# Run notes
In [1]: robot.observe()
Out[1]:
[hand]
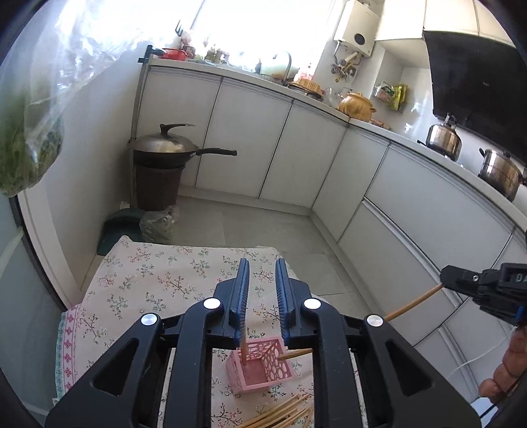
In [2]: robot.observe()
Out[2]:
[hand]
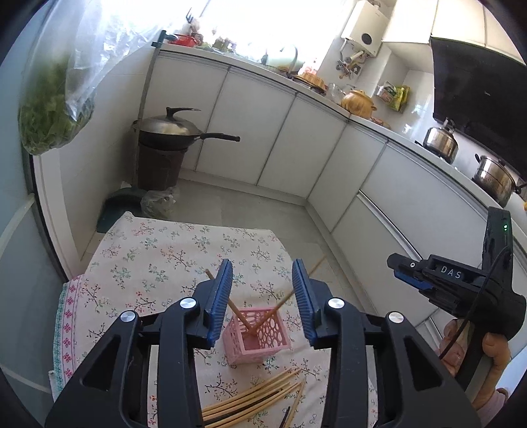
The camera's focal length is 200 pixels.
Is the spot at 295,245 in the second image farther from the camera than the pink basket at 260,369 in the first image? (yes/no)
yes
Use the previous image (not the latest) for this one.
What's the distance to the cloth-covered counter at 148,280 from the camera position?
about 365mm
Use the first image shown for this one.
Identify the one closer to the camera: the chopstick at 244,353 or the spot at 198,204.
the chopstick at 244,353
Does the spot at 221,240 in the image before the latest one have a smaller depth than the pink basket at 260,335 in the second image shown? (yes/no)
no
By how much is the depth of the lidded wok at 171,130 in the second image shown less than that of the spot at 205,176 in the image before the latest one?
409mm
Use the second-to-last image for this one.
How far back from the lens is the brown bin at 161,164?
about 747mm
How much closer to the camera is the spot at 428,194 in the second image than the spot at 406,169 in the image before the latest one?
99mm
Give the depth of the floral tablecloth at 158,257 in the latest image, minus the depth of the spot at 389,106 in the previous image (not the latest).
-859mm
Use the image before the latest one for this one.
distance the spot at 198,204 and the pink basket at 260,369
about 1033mm
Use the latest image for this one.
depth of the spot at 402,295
about 657mm
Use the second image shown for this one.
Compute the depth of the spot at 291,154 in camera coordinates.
about 1232mm
